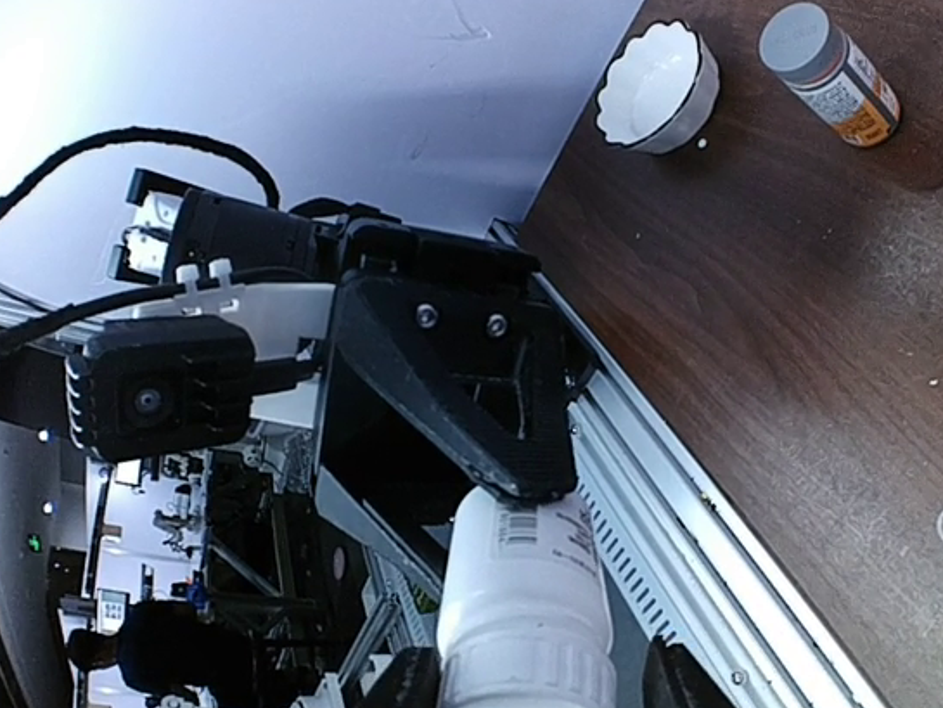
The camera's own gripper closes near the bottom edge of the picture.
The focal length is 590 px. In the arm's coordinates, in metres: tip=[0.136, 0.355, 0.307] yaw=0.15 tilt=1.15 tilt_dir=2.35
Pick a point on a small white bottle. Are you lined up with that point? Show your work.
Small white bottle: pixel (526, 622)
Where the gripper would land if lowered straight down: (542, 673)
Offset right in the picture ≈ 0.004 m
Offset up in the picture ≈ 0.009 m
Picture right, in the arm's axes = (cos(yaw), sin(yaw)) = (cos(0.15), sin(0.15)) = (0.989, 0.149)
Picture up, in the arm's axes = (-sin(yaw), cos(yaw)) = (-0.149, 0.989)
Move = offset right * picture right + offset up * picture up = 0.004 * (0.989, 0.149) + 0.009 * (-0.149, 0.989) = (0.003, 0.009) m
New position = tip + move = (0.136, 0.355) + (0.003, 0.009) = (0.139, 0.364) m
Length of the move = sqrt(0.003^2 + 0.009^2) = 0.009 m
Lined up (within 0.02 m)? 0.009 < 0.02, so yes
